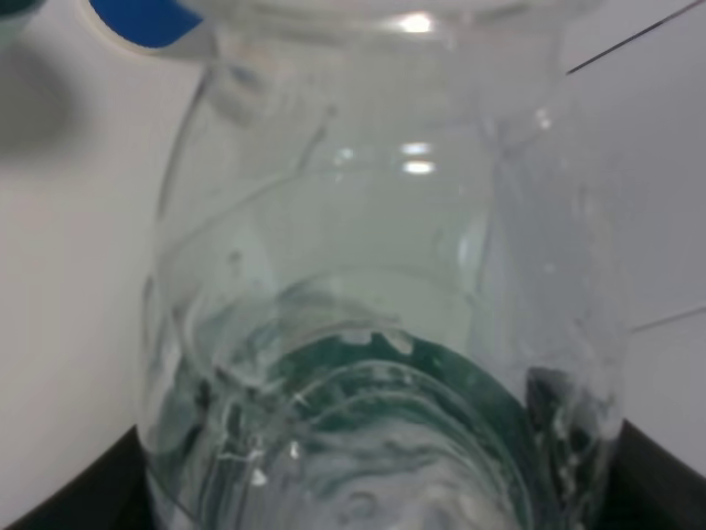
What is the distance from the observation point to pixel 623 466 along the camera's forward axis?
0.085 metres

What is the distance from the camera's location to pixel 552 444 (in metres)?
0.104

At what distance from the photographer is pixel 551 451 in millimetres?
105

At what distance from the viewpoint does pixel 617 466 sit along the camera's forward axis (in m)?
0.085

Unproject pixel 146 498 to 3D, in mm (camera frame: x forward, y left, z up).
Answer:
(87, 27, -30)

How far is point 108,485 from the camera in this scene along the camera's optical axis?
8.4cm

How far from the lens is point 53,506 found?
0.081 metres

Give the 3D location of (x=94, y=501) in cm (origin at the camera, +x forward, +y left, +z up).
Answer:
(8.1, 3.1, -2.8)

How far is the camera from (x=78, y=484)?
0.280 ft

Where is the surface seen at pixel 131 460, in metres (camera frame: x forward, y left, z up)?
(0.089, 0.029, -0.026)

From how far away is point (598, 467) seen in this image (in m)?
0.088

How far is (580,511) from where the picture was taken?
0.311ft
